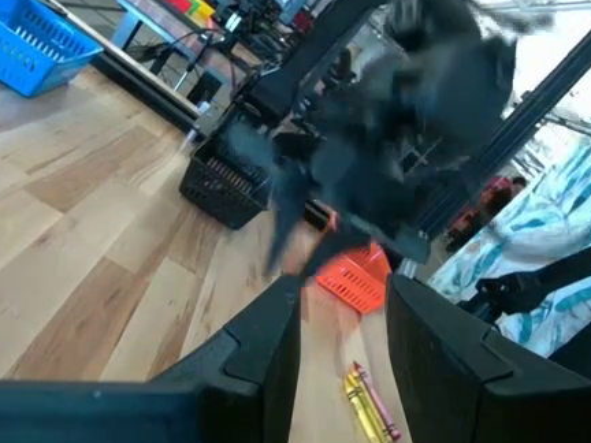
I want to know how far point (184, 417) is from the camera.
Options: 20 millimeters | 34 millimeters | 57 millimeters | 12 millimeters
34 millimeters

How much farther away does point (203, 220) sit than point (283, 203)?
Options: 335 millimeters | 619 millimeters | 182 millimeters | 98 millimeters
182 millimeters

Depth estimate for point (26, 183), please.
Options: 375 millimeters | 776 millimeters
375 millimeters

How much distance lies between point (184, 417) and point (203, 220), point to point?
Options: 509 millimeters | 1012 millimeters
509 millimeters

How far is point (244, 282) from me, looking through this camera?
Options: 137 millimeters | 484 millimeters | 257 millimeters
484 millimeters

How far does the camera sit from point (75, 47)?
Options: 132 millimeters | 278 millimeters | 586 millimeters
586 millimeters

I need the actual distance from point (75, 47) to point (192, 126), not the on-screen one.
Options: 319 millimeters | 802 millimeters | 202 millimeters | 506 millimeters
202 millimeters

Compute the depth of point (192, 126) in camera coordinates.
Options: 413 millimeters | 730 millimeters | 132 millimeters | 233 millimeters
730 millimeters

